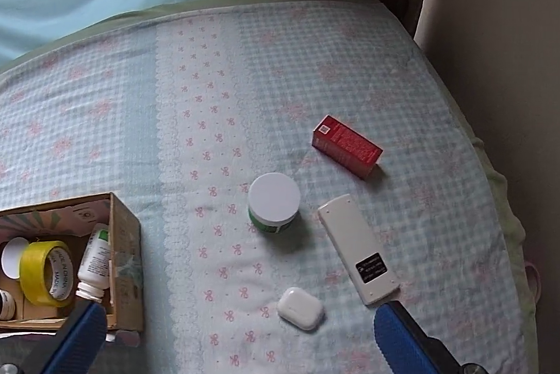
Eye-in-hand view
Would a robot that believes the white remote is further left than the yellow tape roll in this view be mistaken? Answer: Yes.
Suppose the robot is aiming for the white remote but is positioned above the white pill bottle at pixel (94, 262) by mistake. To fix this, should it move left or right? Answer: Right.
Splitting the image with a vertical line between the white pill bottle at pixel (94, 262) and the white lid, is the white lid in the left or right part? Answer: Right.
Is there more horizontal room between the yellow tape roll and the right edge of the photo than between it and the left edge? Answer: Yes.
